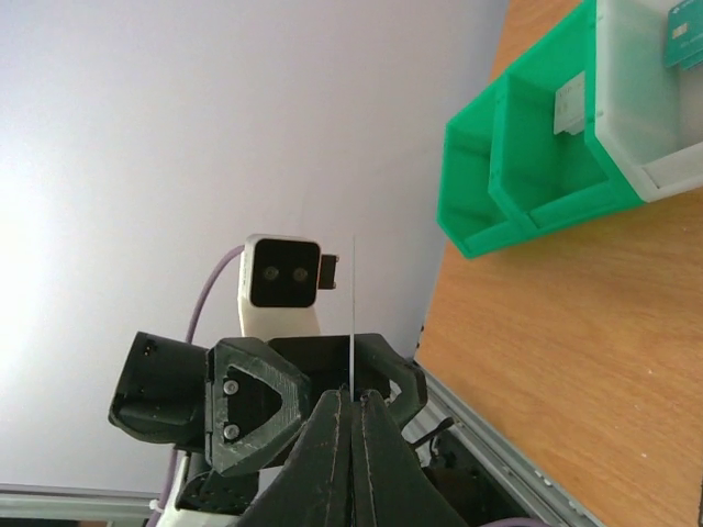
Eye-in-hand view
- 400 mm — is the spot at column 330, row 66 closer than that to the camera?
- Nope.
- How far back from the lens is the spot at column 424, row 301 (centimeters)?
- 75.9 cm.
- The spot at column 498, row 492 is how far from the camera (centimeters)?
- 43.0 cm.
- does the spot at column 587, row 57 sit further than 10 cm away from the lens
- Yep.
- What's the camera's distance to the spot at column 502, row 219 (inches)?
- 21.6 in.
